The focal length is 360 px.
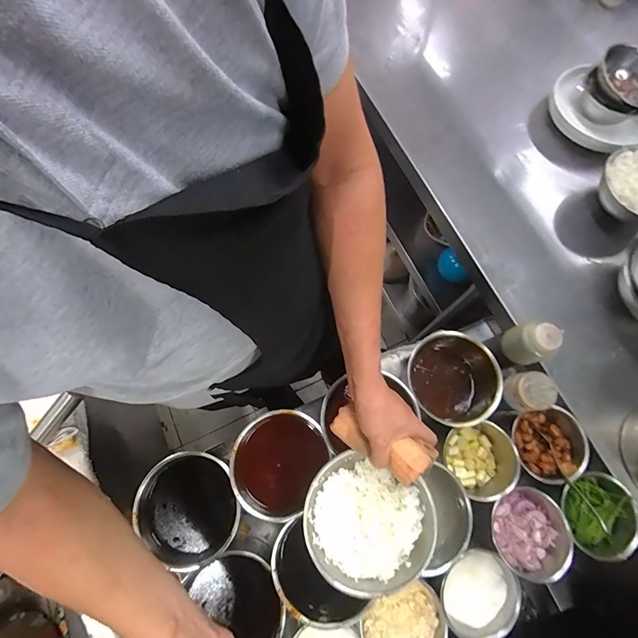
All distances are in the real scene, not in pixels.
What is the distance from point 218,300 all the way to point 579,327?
2.304 feet

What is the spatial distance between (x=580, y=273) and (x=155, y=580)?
852mm

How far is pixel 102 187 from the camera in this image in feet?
0.565

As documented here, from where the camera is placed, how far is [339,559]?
0.478m

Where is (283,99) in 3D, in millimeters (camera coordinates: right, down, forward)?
(-25, -153, 248)

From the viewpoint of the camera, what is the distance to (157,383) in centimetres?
33.1

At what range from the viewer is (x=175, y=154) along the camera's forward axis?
0.197 meters

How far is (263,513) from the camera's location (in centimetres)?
53.3

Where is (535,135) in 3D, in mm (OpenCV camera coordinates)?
(515, -437, 846)

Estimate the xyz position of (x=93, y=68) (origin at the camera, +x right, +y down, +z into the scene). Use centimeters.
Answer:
(-9.0, -10.0, 14.3)

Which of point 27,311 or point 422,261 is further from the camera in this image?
point 422,261

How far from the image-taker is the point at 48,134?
14.3 centimetres

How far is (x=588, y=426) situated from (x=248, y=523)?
61.2cm

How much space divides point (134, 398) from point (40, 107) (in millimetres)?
278

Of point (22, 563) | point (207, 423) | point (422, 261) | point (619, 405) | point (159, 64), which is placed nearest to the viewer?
point (159, 64)

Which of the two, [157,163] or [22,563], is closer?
[157,163]

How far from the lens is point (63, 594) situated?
0.345 metres

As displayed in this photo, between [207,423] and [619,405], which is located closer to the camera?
[619,405]

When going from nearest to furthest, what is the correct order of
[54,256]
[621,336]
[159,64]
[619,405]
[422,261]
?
[159,64]
[54,256]
[619,405]
[621,336]
[422,261]

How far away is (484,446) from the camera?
0.643 metres

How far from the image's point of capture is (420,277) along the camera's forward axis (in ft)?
3.428

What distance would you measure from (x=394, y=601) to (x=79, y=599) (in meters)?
0.435

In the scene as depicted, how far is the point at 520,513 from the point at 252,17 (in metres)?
0.724
